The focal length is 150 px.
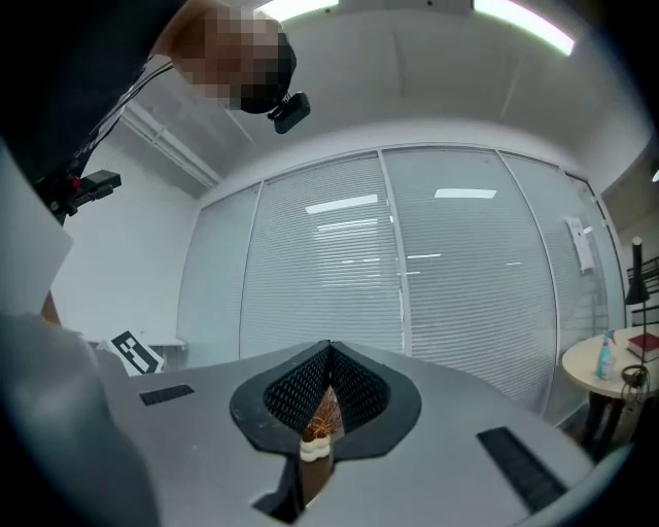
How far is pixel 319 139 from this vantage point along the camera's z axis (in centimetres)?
125.2

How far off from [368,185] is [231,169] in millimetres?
1769

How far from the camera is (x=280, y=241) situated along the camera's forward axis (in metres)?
1.033

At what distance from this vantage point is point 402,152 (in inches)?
37.95

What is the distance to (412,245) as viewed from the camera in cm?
77.5

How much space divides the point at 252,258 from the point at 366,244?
0.796m

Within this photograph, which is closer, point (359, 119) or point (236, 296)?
point (236, 296)

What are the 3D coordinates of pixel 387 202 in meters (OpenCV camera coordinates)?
(0.353, -0.376, 0.887)

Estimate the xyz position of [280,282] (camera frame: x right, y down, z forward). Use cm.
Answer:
(-31.0, 12.0, 94.4)

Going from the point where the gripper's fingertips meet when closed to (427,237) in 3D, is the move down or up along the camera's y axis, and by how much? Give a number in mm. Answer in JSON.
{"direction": "up", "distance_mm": 196}

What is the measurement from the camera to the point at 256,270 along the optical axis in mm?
1026

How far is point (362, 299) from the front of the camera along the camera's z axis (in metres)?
0.778

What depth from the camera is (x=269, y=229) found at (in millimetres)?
1097

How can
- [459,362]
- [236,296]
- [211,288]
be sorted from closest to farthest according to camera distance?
[459,362], [236,296], [211,288]

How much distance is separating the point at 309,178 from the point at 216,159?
186.8 cm

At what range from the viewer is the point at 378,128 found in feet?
3.614

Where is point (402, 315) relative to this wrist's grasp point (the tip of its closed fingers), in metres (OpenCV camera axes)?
(0.357, 0.201, 0.592)

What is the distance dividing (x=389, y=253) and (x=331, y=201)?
0.527 meters

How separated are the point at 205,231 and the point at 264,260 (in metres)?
0.999

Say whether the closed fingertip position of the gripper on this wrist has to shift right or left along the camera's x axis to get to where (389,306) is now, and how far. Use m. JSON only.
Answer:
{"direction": "right", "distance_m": 0.303}

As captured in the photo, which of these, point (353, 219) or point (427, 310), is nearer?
point (427, 310)

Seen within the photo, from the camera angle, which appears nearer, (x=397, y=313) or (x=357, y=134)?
(x=397, y=313)

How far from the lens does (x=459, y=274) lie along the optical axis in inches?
26.05

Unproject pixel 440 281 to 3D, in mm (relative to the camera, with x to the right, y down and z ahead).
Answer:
(552, 91, 684)

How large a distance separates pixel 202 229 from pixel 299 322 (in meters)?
1.547

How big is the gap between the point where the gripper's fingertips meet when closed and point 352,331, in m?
0.714

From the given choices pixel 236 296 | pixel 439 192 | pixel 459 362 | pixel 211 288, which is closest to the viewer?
pixel 459 362
